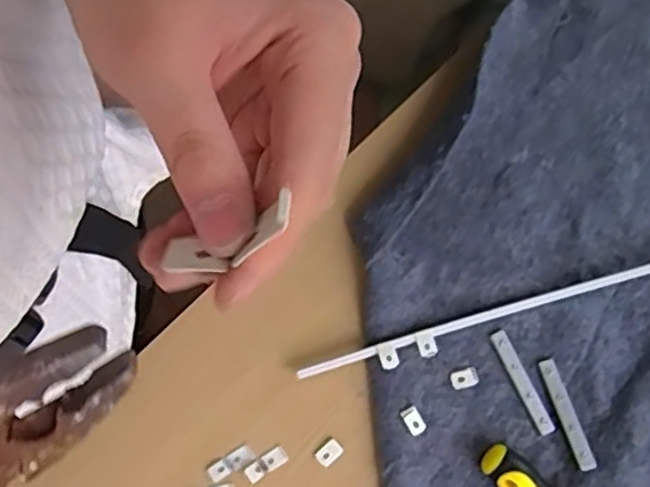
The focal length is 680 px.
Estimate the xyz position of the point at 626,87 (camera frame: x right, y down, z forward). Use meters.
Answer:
(0.288, -0.149, 0.670)

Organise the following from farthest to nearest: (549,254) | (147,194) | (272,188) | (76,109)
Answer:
(549,254) > (147,194) > (76,109) > (272,188)

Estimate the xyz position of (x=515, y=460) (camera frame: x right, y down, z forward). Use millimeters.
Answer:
(154, 176, 563)

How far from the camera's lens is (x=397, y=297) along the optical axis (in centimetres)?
59.8

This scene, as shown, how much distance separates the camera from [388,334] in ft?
1.943

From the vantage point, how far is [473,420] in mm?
590

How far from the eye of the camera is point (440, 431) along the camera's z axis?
581 mm

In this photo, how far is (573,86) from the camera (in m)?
0.670

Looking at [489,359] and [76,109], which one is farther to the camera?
[489,359]

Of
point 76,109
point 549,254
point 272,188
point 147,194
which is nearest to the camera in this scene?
point 272,188

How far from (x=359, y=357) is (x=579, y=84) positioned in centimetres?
34.0

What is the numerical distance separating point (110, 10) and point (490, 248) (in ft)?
1.584

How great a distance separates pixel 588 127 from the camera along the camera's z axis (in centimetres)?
66.3

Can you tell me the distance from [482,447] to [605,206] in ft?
0.816

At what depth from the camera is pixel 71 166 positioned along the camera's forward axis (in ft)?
1.027

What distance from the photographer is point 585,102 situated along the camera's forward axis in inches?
26.33

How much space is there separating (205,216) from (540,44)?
574 mm

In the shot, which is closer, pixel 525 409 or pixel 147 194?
pixel 147 194

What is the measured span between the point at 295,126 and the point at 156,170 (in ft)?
1.114

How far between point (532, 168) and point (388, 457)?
297mm

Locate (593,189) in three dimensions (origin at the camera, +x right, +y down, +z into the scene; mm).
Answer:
(246, -50, 643)

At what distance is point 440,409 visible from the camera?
1.919ft

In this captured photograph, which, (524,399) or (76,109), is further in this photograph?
(524,399)
